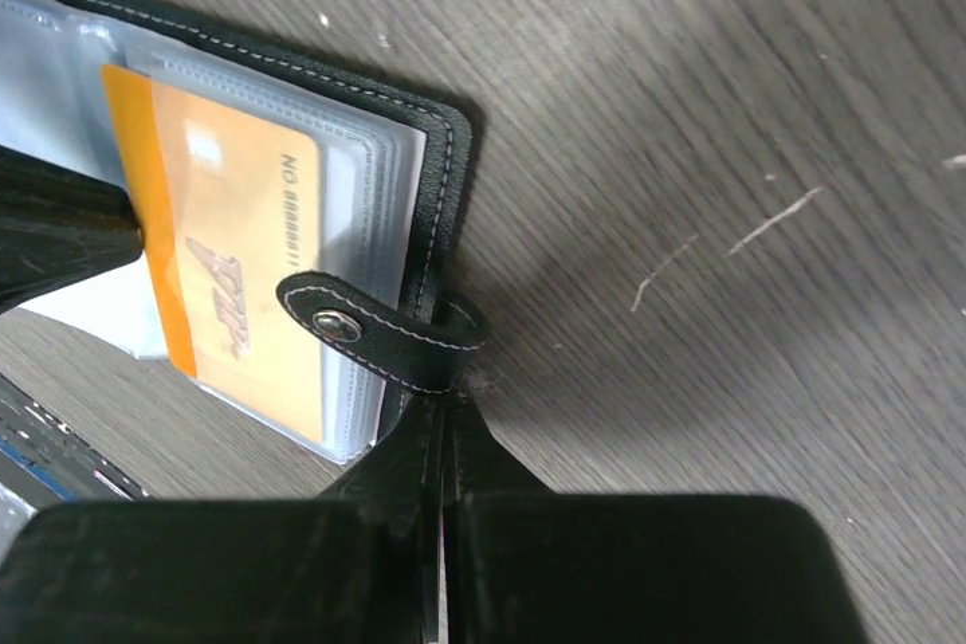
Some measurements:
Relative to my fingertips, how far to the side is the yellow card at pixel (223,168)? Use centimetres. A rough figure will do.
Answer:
4 centimetres left.
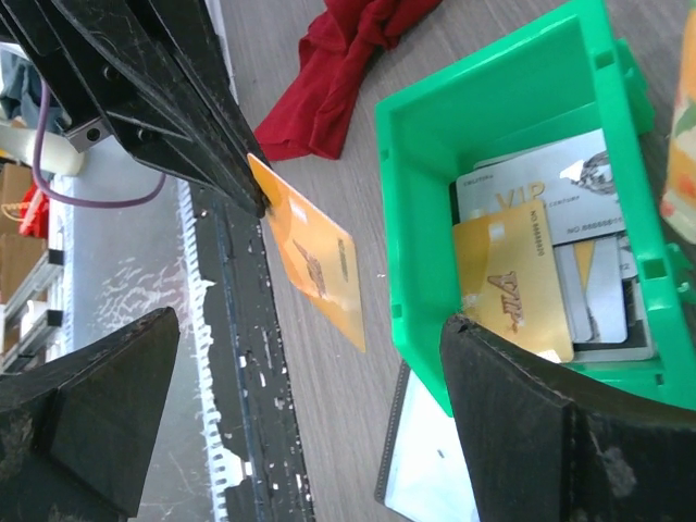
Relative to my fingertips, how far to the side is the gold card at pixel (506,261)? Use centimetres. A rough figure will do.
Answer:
11 centimetres right.
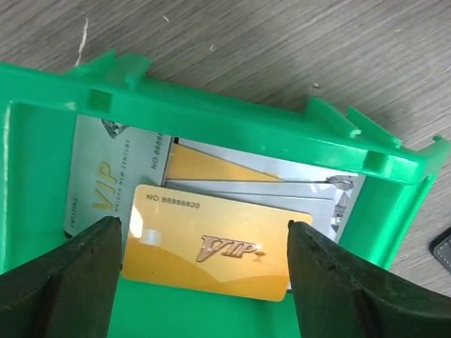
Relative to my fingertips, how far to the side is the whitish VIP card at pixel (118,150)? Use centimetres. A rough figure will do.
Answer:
4 centimetres left.
